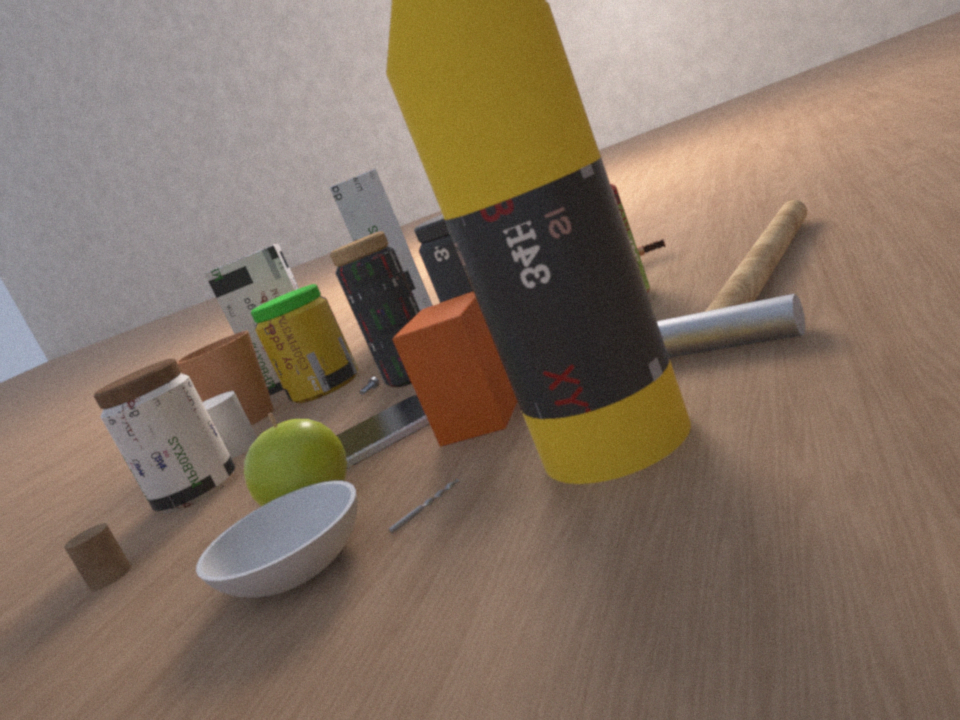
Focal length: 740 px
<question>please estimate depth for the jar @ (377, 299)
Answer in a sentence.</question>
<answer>I'd say 0.71 meters.</answer>
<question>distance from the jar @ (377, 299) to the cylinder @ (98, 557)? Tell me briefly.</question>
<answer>roughly 0.32 meters</answer>
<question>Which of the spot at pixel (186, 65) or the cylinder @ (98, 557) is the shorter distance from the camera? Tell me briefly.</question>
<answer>The cylinder @ (98, 557).</answer>
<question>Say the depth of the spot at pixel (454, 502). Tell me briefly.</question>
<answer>Close to 0.44 meters.</answer>
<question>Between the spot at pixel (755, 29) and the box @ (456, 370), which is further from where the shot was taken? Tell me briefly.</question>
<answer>Farther: the spot at pixel (755, 29)</answer>
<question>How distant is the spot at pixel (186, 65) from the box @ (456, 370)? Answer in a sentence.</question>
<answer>It comes to 4.10 meters.</answer>
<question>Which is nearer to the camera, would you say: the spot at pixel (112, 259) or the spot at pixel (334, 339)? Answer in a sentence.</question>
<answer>The spot at pixel (334, 339) is the nearer one.</answer>
